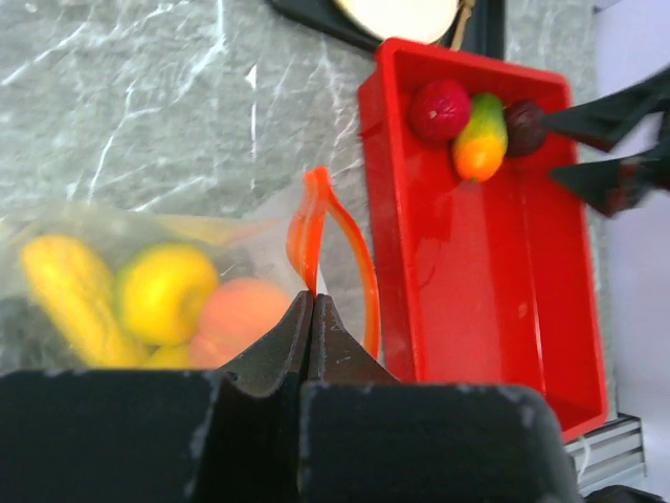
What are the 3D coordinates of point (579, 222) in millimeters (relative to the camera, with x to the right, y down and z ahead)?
(306, -39, 505)

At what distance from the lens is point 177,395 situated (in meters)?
0.032

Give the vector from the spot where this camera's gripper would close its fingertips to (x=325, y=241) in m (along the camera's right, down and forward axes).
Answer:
(-0.003, -0.031, 0.271)

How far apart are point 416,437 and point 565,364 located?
0.596 meters

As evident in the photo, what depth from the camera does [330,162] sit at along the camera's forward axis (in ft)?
1.411

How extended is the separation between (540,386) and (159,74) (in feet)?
1.929

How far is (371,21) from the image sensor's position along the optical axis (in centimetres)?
45.3

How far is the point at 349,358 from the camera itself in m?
0.087

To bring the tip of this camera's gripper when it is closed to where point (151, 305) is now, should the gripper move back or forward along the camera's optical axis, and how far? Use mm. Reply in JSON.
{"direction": "forward", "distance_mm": 112}

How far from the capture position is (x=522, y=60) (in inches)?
23.48

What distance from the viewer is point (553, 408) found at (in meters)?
0.520

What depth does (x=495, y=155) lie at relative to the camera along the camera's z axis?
467mm

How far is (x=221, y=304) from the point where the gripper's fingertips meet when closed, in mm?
141

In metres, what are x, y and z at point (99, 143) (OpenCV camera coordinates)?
(-0.190, -0.090, 0.330)

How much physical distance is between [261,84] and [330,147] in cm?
9.2

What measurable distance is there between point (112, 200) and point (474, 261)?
0.405 metres

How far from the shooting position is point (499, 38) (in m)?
0.546

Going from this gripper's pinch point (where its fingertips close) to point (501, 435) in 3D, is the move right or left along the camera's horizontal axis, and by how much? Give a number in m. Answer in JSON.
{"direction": "right", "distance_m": 0.018}

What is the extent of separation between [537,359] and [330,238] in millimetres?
353

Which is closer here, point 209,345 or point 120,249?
point 209,345

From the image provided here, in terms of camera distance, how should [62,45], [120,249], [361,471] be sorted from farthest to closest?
[62,45] > [120,249] > [361,471]

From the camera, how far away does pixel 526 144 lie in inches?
20.05

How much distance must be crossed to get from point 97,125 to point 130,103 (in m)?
0.033

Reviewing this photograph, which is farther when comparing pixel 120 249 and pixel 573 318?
pixel 573 318

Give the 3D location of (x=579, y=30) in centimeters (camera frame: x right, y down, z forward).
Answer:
(40.9, -37.1, 67.4)

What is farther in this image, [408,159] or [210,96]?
[408,159]

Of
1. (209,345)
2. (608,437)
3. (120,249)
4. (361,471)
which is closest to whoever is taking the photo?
(361,471)
